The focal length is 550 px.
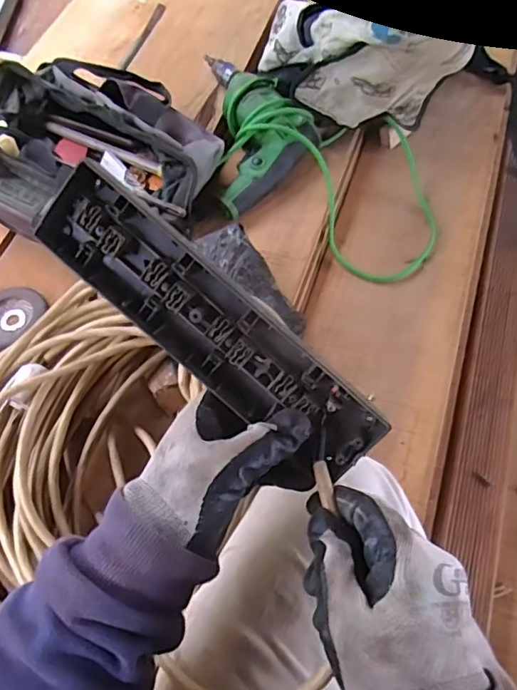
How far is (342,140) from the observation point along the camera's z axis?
2.742 ft

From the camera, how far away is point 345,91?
0.720m

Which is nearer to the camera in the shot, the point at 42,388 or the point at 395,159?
the point at 42,388

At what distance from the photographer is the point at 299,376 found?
0.345 meters

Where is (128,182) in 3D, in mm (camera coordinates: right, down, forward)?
(-166, -208, 705)

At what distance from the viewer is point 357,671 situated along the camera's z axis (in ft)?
0.889

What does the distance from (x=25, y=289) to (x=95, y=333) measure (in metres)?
0.159

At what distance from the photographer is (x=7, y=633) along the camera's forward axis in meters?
0.303

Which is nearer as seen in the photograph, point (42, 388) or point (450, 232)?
point (42, 388)

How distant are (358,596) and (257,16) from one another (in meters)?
0.982

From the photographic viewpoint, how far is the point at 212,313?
0.341 m

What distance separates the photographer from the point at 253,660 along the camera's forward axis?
375mm

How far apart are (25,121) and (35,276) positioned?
289 mm

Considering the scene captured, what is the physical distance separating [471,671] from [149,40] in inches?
39.56

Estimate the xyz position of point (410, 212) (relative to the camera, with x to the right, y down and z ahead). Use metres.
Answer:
(0.220, -0.191, 0.798)

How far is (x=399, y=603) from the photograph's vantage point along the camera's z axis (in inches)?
10.70

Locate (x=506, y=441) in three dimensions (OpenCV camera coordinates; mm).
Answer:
(325, 126, 724)

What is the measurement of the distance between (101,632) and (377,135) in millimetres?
797

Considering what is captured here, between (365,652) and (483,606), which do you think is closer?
(365,652)

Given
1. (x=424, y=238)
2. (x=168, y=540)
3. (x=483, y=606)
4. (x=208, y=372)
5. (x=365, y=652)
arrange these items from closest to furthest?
1. (x=365, y=652)
2. (x=168, y=540)
3. (x=208, y=372)
4. (x=483, y=606)
5. (x=424, y=238)

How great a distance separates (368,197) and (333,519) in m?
0.603

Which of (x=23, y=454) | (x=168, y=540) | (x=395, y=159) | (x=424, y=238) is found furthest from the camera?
(x=395, y=159)

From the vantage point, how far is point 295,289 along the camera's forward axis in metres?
0.705
